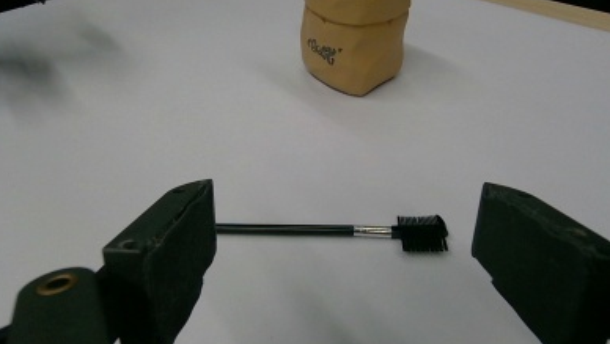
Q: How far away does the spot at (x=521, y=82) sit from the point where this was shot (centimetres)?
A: approximately 26.7 cm
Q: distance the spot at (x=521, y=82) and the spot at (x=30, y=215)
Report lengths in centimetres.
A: approximately 36.6 cm
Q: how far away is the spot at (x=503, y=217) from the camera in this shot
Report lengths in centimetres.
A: approximately 8.5 cm
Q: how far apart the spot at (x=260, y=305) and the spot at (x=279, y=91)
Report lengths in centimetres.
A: approximately 17.8 cm
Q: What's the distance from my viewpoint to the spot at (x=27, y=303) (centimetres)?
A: approximately 5.6 cm
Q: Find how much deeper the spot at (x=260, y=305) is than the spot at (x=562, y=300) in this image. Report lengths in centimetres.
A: approximately 9.9 cm
